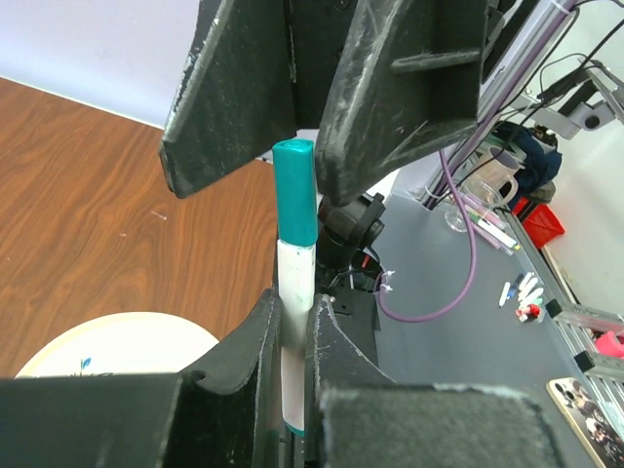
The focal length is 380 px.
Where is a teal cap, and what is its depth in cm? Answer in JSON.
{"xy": [293, 155], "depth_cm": 10.5}
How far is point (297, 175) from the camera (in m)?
0.108
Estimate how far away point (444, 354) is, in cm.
55.7
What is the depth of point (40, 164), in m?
0.531
